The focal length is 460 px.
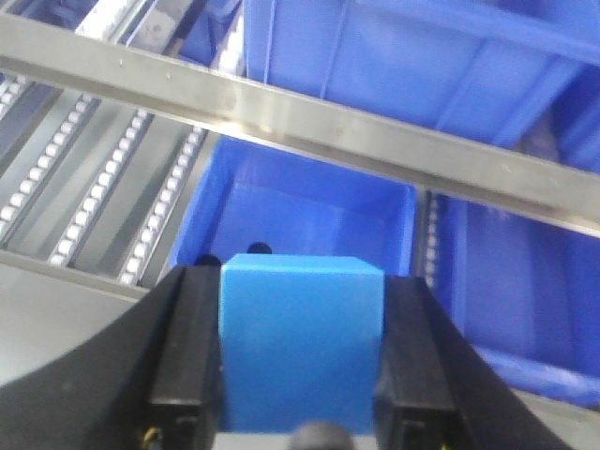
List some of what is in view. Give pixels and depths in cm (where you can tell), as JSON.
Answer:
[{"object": "blue block", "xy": [300, 356], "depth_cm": 9.8}, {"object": "roller tracks", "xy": [102, 178]}, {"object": "shelf", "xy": [309, 121], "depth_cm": 53.7}]

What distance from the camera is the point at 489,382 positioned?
7.9 cm

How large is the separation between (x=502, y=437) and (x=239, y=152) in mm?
881

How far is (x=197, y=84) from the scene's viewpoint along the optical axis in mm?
515

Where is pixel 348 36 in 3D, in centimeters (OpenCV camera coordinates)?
(5.9, -16.9, 46.8)

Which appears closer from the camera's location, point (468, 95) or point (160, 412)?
point (160, 412)

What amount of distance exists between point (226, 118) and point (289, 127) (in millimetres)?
74

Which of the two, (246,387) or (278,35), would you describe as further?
(278,35)

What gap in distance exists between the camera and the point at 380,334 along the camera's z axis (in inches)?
3.84

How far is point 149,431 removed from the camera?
7.6cm

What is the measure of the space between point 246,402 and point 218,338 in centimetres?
1.7

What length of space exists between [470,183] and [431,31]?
0.643 ft

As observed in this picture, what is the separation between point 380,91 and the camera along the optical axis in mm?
517

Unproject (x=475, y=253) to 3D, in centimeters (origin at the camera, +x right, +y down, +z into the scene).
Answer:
(40.3, 10.9, 100.3)

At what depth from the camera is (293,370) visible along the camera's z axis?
99 millimetres

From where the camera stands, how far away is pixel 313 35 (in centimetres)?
47.8

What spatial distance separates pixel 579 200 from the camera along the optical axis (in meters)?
0.521

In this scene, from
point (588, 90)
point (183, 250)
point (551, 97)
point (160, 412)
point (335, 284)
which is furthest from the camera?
point (183, 250)
